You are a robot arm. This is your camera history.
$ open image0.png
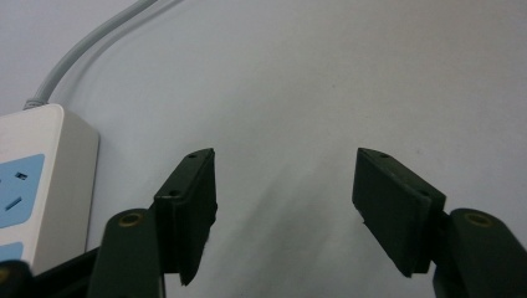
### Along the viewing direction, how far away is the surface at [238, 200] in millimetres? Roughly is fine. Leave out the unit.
135

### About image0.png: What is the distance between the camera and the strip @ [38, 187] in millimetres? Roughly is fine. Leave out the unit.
123

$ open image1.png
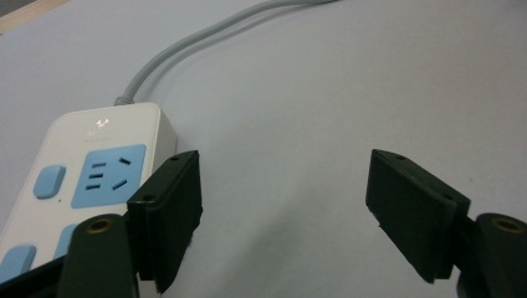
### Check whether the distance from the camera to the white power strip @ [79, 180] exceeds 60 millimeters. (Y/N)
Y.

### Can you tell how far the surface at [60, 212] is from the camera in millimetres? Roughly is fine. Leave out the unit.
130

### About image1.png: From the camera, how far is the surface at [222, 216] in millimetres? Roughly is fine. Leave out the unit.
153

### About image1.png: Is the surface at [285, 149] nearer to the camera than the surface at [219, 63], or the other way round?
surface at [285, 149]

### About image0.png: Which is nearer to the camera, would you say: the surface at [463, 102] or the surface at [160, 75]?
surface at [463, 102]

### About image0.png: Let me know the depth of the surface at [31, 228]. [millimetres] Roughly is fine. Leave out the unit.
114

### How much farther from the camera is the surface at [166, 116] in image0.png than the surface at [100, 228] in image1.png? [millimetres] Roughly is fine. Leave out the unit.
102

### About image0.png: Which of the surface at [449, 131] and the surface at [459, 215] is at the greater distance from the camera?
surface at [449, 131]

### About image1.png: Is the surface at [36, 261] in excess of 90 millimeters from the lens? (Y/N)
Y.

